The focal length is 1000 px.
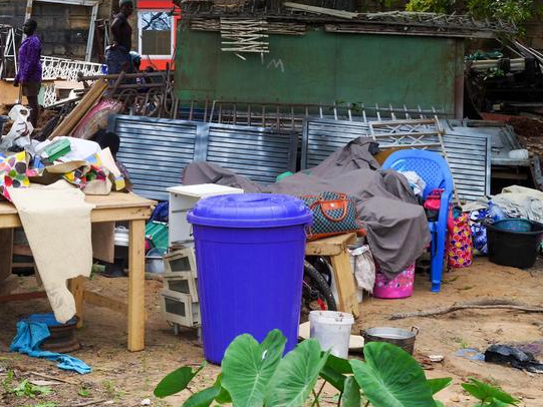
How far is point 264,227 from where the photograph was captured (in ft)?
19.1

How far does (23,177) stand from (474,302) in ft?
13.1

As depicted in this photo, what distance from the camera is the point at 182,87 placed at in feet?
39.4

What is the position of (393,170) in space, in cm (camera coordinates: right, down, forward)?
(112, -30, 921)

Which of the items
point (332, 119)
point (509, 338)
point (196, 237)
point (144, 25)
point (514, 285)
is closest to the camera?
point (196, 237)

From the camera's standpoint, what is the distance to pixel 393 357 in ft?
12.7

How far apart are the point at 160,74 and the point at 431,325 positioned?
6.24m

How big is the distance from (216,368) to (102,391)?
0.85 metres

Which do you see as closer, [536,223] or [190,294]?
[190,294]

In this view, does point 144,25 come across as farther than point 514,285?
Yes

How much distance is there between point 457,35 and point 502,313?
4.66m

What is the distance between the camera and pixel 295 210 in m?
5.98

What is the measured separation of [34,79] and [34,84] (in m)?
0.10

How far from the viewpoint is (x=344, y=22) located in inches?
469

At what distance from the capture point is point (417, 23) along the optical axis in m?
11.9

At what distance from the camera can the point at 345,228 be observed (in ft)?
25.6

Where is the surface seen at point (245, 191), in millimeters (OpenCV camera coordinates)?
(-226, -100, 8693)

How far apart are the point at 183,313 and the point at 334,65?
19.5 feet

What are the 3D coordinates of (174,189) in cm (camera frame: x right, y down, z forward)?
(-77, -11, 789)

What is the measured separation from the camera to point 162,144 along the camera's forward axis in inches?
430

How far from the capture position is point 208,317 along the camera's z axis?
6081 millimetres

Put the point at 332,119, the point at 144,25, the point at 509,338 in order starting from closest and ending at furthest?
the point at 509,338
the point at 332,119
the point at 144,25

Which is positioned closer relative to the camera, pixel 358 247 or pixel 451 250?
pixel 358 247
